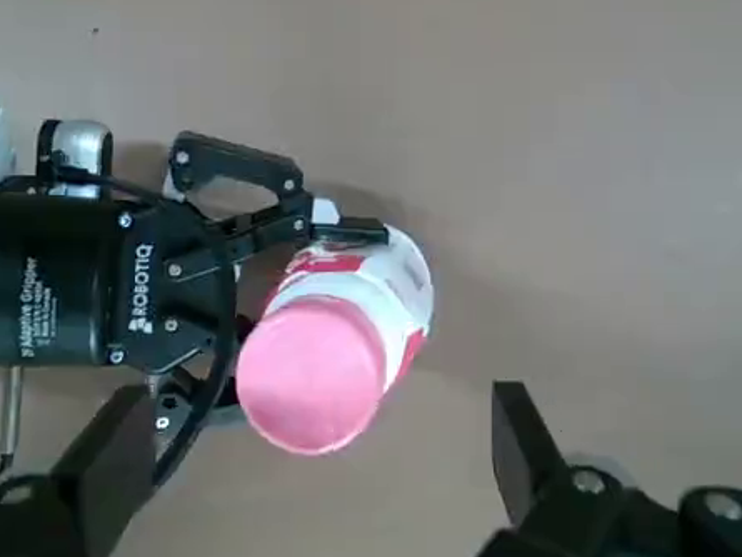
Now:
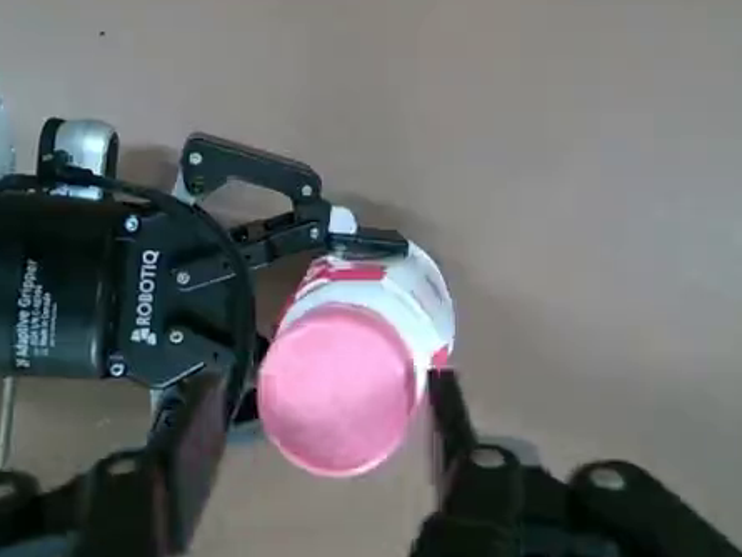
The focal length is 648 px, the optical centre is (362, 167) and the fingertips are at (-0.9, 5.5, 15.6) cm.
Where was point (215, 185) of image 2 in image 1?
[205, 181]
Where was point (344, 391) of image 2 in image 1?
[319, 376]
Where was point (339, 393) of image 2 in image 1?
[315, 378]
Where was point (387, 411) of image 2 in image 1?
[360, 392]
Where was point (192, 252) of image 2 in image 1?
[182, 246]
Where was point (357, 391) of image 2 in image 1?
[332, 375]
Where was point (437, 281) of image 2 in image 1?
[417, 266]
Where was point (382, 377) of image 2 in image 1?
[356, 362]
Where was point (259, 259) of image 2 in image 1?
[245, 251]
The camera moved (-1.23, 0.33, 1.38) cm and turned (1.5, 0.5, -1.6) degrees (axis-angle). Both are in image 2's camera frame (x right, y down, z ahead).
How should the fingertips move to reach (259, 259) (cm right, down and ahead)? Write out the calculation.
In image 1: (245, 251)
Lens distortion: small
With the camera's turn undone = (245, 251) rotated by (-1.5, -0.5, 1.6) degrees = (236, 265)
Disparity in x = 236 - 259 = -23 px
Pixels from centre = 236 - 362 = -126 px
Depth = (focal length × move right - pixels from centre × move ahead) / disparity = (648 × (-1.23) - (-126) × 1.38) / (-23) = (-797.04 - (-173.88)) / (-23) = -623.16 / (-23) = 27.1 cm
Right of the camera = (x - centre x) × depth / focal length = (259 - 362) × 27.1 / 648 = -4.3 cm
Down from the camera = (y - centre y) × depth / focal length = (259 - 167) × 27.1 / 648 = 3.8 cm
From the fingertips = (right, down, depth) - fingertips = (-4.3, 3.8, 27.1) - (-0.9, 5.5, 15.6) = (-3.4, -1.7, 11.5) cm
Would closing now pinch that exact spot? no
